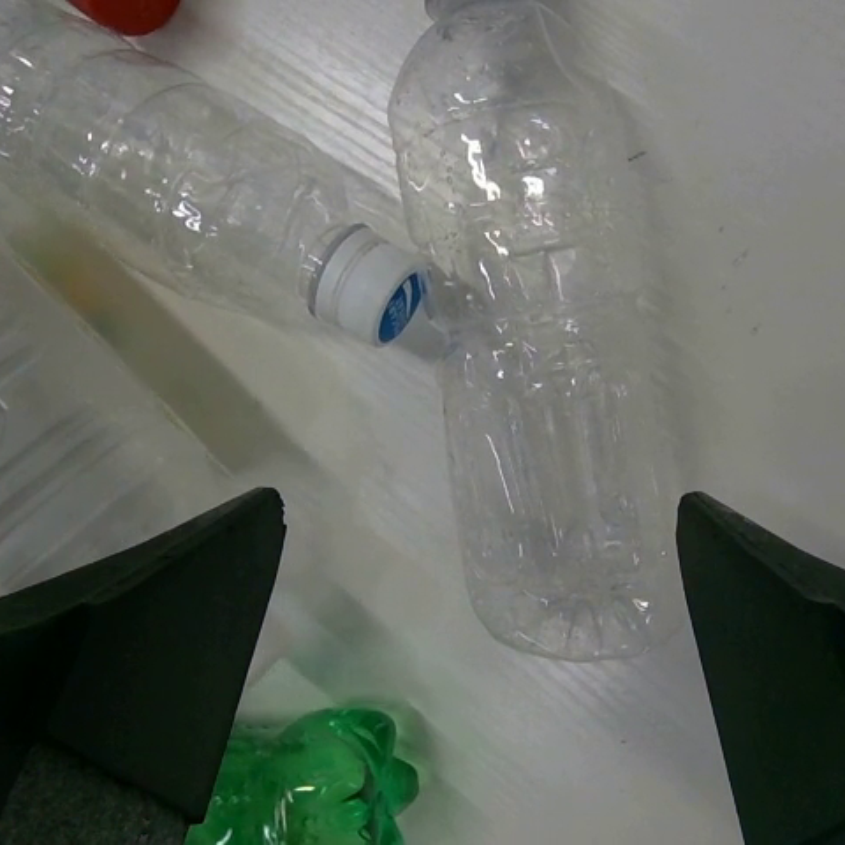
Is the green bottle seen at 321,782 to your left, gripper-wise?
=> Yes.
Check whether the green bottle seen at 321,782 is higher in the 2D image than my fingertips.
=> No.
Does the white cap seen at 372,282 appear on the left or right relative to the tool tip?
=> Left.
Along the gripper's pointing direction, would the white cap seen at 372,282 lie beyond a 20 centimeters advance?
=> No.
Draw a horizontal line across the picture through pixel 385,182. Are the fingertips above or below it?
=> Below.
